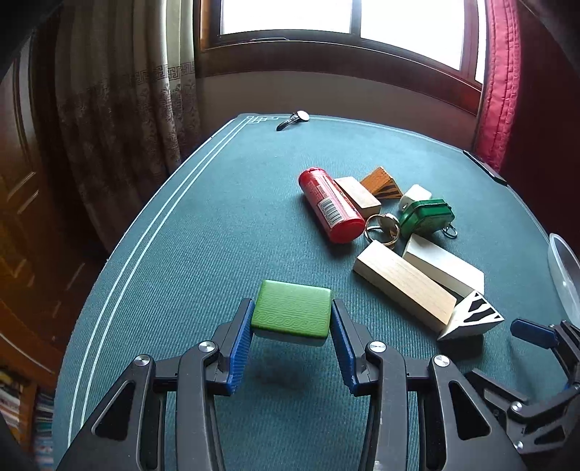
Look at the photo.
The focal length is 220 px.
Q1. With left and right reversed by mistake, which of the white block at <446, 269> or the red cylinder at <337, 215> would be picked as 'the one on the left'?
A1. the white block

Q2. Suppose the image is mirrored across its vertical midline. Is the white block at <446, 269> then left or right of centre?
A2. left

